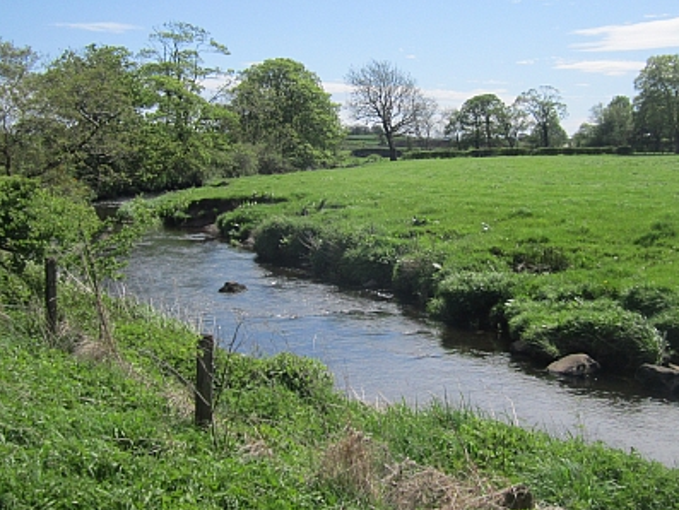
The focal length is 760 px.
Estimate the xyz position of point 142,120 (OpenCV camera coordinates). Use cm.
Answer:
(-1181, -811, 4642)

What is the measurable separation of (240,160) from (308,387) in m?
52.5

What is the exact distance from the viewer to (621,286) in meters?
17.0

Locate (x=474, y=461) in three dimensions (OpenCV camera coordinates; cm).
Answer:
(145, 221, 811)

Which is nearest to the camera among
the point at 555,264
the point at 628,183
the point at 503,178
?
the point at 555,264

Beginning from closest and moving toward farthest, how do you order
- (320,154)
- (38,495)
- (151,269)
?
(38,495)
(151,269)
(320,154)

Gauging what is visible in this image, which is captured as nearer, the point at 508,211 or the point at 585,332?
the point at 585,332

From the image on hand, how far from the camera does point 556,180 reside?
129 feet

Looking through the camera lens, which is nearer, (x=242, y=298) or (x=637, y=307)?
(x=637, y=307)

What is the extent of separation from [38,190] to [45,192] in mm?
506

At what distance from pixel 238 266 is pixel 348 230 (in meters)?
4.03

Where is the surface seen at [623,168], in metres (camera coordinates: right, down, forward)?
(18.02, -5.48, 47.03)

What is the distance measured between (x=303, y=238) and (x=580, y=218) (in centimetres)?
972

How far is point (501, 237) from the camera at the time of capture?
76.1 feet

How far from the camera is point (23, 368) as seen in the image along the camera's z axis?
9.35m

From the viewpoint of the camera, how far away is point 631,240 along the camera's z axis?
21.0 metres

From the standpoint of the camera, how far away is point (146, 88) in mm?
58331

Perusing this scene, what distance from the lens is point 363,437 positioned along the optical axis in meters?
7.74

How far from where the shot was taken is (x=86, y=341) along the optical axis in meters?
11.8

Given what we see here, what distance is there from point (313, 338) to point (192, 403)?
25.1ft

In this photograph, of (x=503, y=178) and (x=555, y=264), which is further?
(x=503, y=178)

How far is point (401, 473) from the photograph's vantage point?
7.28m

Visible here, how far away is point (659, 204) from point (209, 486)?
2376 cm
